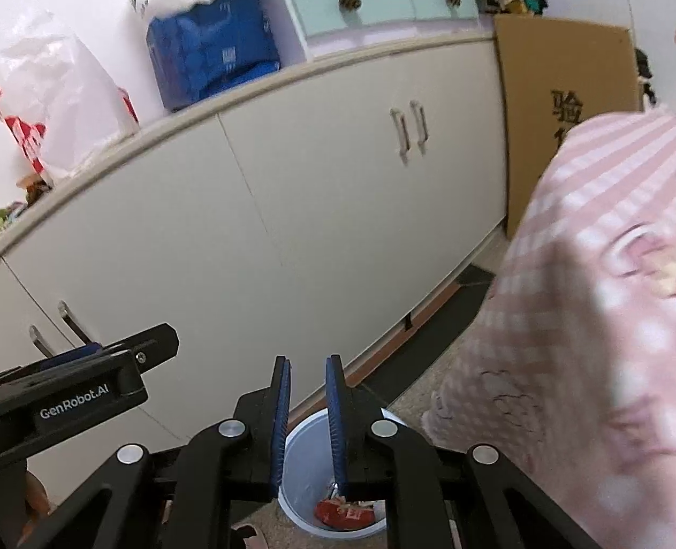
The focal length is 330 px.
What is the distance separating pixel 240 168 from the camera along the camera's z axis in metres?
0.47

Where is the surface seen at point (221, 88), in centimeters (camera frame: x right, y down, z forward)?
(-21.8, -36.7, 54.2)

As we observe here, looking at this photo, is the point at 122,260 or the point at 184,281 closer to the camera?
the point at 122,260

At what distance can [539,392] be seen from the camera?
6.89 inches

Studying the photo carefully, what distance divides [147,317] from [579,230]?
538mm

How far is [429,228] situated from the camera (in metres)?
0.84

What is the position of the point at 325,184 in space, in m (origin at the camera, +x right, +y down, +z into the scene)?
(-0.021, -0.164, 0.586)

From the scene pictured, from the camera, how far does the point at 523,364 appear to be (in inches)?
7.33

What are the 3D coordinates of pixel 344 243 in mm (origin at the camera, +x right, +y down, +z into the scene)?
(14, -64, 672)

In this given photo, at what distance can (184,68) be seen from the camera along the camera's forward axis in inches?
19.36

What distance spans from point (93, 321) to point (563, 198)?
56.1 cm

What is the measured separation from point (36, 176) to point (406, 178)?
838 mm

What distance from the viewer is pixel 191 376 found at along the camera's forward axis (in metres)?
0.55

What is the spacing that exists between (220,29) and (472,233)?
914 millimetres

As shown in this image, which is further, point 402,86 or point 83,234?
point 402,86

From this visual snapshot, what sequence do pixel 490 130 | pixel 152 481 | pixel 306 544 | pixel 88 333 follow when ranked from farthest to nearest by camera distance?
pixel 490 130
pixel 306 544
pixel 88 333
pixel 152 481

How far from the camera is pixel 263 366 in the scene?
0.66 metres

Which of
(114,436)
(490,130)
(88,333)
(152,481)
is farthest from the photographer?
(490,130)

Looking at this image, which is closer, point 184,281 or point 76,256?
point 76,256

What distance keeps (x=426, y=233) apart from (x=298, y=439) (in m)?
0.59

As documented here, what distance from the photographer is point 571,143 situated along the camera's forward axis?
186mm

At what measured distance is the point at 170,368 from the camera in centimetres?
51.7

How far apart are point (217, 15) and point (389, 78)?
0.36 m
